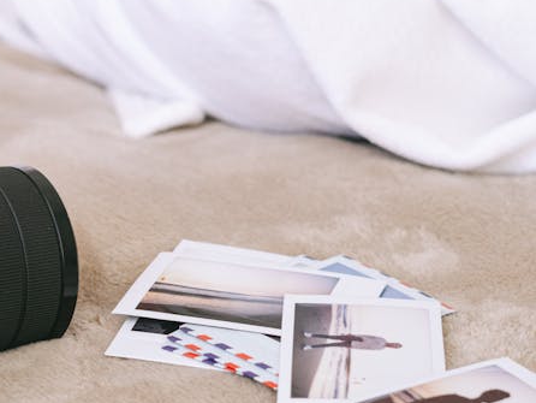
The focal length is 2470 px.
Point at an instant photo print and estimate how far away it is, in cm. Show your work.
Pixel: (231, 290)
Edges: (123, 297), (376, 290)
Size in pixels = sqrt((376 - 123)^2 + (297 - 290)^2) = 253 px
Physical size: about 10.3 cm
Depth = focal length * physical size / size in pixels = 2470 * 10.3 / 253 = 100.6 cm
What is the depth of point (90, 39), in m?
1.264
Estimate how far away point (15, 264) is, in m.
0.935
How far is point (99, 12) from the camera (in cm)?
124.3
